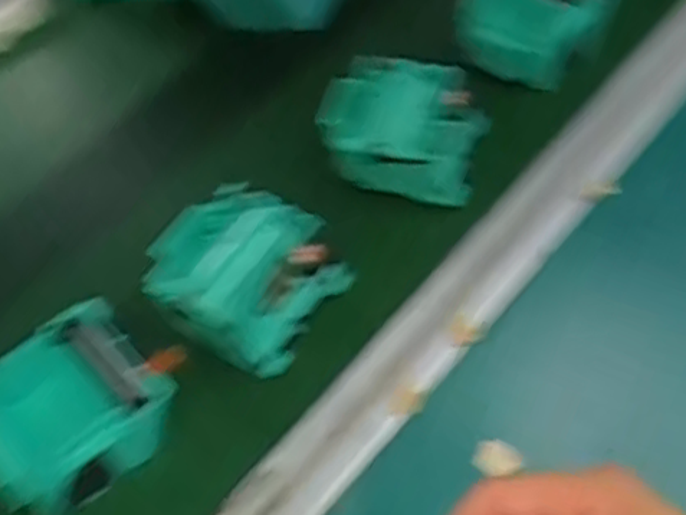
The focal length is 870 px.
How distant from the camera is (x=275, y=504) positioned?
15.58 inches

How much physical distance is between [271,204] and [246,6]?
0.651ft

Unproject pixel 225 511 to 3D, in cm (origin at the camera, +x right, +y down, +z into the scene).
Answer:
(-5.4, 11.6, 39.9)

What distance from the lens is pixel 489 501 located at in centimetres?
29.4

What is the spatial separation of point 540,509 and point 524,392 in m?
0.364

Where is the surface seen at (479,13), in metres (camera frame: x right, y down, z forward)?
(0.089, -0.159, 0.563)

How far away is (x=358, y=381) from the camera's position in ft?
1.410

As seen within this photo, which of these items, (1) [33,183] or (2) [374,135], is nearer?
(2) [374,135]

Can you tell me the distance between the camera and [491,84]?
55.6cm

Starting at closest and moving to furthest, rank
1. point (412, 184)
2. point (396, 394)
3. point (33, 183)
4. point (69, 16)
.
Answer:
point (396, 394), point (412, 184), point (33, 183), point (69, 16)

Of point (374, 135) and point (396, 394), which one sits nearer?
point (396, 394)

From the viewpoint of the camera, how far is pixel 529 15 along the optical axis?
0.545 metres

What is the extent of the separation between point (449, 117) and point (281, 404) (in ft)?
0.636

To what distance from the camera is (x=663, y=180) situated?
47.7 centimetres

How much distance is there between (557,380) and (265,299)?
0.303m

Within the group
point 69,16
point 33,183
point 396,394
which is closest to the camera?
point 396,394

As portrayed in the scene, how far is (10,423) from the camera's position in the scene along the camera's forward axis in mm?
402

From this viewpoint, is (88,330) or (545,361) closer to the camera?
(88,330)

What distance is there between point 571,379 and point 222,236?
12.77 inches

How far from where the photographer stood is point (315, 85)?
1.856 feet

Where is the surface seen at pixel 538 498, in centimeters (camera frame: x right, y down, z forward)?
(6.6, 8.1, 29.0)

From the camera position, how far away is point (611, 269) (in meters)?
0.564

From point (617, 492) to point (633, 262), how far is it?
0.987ft
